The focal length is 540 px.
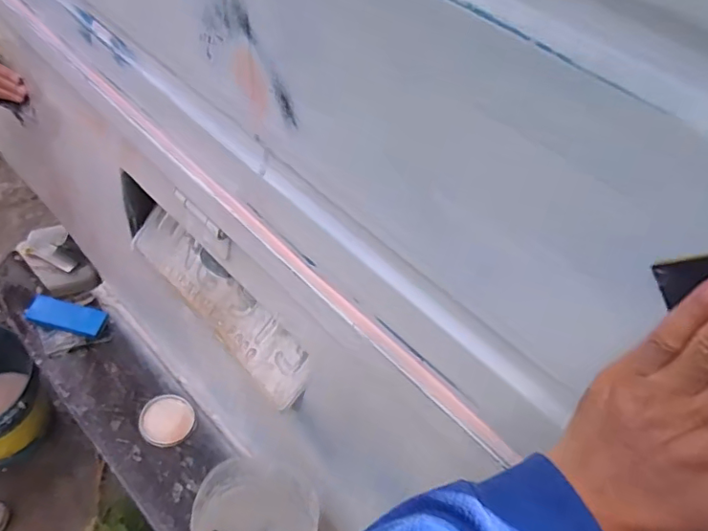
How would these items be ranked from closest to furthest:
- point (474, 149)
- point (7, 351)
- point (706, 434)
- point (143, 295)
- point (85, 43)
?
point (706, 434) → point (474, 149) → point (85, 43) → point (143, 295) → point (7, 351)

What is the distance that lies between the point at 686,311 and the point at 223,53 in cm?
38.3

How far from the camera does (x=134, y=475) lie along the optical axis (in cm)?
86.4

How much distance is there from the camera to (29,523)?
143.0 centimetres

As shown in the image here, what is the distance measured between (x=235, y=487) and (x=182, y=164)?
49.7cm

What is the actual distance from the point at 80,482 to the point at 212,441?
873 millimetres

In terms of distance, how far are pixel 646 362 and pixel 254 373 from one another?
0.534 meters

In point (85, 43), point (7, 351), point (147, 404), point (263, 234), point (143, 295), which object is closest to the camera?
point (263, 234)

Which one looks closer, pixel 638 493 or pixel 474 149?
pixel 638 493

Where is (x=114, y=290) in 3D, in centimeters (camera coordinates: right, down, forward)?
(-50.6, 5.3, 110.3)

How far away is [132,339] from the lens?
1031 millimetres

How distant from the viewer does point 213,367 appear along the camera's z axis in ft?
3.110

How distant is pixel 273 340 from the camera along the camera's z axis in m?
0.731

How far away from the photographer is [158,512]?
82.4cm

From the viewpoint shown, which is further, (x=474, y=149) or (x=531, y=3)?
(x=474, y=149)

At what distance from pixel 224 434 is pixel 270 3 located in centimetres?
75.2

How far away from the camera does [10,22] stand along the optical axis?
2.670 ft

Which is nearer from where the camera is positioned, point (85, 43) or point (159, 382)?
point (85, 43)

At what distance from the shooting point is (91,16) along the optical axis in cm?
61.0

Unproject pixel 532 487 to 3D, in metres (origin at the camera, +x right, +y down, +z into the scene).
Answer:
(0.099, 0.125, 0.308)

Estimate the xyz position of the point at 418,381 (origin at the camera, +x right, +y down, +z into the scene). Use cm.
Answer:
(5.3, 9.9, 46.0)

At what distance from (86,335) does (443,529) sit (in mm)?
907

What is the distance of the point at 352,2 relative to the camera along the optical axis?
341mm
